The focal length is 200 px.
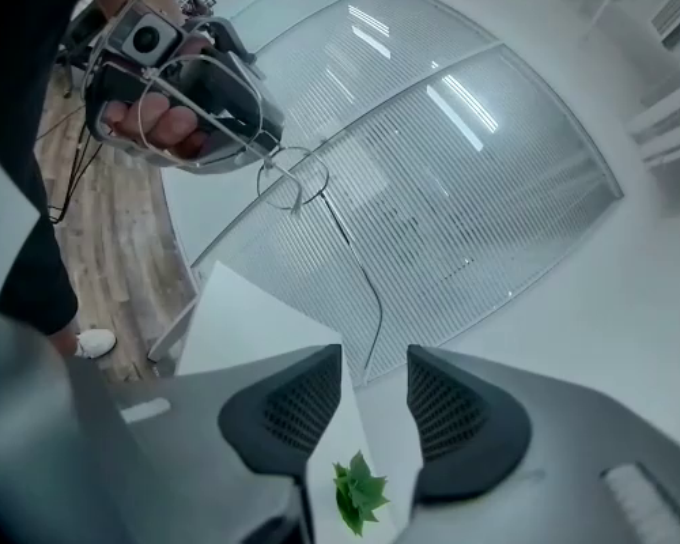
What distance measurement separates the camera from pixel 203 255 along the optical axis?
1152 mm

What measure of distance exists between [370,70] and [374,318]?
1.201 m

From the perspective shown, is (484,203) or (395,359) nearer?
(484,203)

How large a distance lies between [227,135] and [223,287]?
0.527 metres

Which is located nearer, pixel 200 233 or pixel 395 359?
pixel 395 359

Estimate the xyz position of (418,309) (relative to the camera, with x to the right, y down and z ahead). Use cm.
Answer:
(31.2, 15.8, 79.2)

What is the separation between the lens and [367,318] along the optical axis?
0.860m

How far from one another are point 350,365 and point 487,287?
0.681 metres

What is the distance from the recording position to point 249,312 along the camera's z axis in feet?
1.875

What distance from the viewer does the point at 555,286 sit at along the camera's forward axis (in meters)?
0.564

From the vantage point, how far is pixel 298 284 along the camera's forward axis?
3.107 feet

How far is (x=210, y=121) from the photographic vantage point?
0.086 meters

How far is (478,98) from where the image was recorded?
0.592 m

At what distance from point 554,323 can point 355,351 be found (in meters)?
0.867

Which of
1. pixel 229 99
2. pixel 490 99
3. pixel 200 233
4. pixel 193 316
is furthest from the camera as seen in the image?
pixel 200 233

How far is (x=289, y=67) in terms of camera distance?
2.845 ft

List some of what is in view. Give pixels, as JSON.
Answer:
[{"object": "small green plant", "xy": [358, 495]}]

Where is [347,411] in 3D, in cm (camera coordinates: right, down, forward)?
(1.3, 50.2, 68.2)
